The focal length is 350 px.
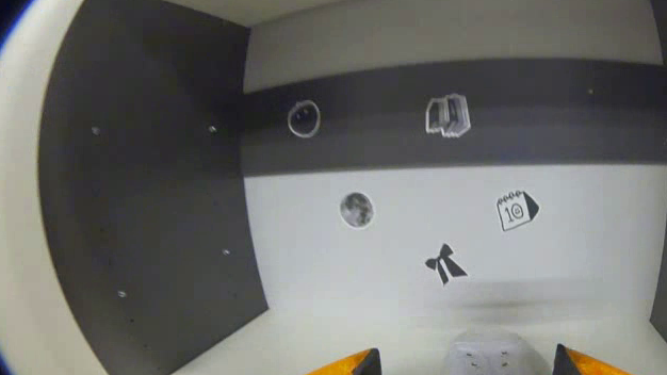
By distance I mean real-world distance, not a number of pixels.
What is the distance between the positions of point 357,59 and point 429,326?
0.345 meters

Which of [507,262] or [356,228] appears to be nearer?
[507,262]

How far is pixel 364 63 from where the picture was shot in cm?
34.5

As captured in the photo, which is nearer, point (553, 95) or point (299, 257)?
point (553, 95)

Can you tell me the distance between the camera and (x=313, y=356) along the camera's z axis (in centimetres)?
32.7

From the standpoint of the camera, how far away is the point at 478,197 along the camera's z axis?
0.301m

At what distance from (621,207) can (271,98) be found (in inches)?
16.29

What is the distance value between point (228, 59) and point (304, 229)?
260mm

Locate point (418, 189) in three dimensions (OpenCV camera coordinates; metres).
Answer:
(0.084, 0.002, 0.329)

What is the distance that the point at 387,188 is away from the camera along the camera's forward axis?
1.131 feet

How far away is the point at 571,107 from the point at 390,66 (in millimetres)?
189

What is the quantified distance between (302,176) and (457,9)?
10.45 inches

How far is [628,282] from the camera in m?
0.232

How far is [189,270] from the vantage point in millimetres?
344

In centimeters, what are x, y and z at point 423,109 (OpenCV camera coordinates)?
(8.5, -8.9, 31.9)

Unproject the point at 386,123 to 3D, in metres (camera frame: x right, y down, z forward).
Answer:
(0.051, -0.074, 0.339)

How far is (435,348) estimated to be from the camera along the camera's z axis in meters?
0.306

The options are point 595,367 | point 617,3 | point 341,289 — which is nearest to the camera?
point 595,367

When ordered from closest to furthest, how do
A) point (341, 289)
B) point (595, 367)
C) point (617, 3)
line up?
point (595, 367) < point (617, 3) < point (341, 289)

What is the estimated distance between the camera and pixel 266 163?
414mm

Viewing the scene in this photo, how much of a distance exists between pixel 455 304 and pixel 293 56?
0.372 metres

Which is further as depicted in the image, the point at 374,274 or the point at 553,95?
the point at 374,274

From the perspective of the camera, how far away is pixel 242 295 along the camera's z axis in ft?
1.361
